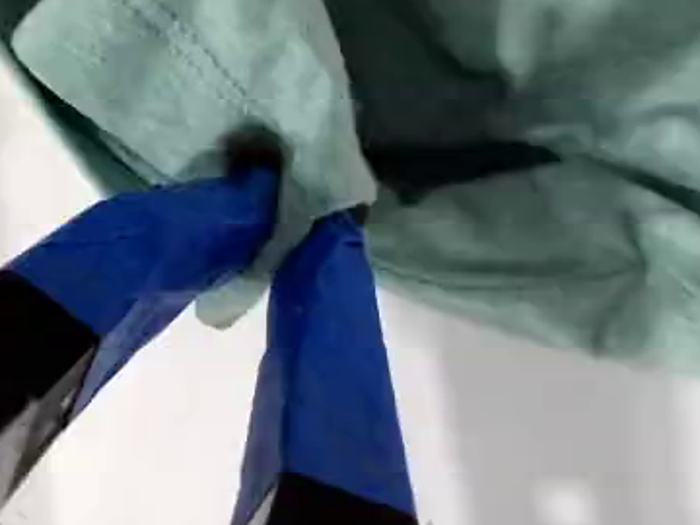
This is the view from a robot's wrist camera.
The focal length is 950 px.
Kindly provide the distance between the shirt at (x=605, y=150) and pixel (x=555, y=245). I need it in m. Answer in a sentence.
Going straight from the shirt at (x=605, y=150) to pixel (x=555, y=245) covers 0.025 m.
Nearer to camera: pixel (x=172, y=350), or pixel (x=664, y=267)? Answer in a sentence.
Looking at pixel (x=172, y=350) and pixel (x=664, y=267), what sits nearer the lens is pixel (x=664, y=267).
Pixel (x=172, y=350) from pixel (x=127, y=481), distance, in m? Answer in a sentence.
The distance separating pixel (x=172, y=350) and pixel (x=127, y=481) is roughly 0.056 m.
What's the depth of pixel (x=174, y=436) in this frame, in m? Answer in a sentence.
Pixel (x=174, y=436) appears at a camera distance of 0.328 m.
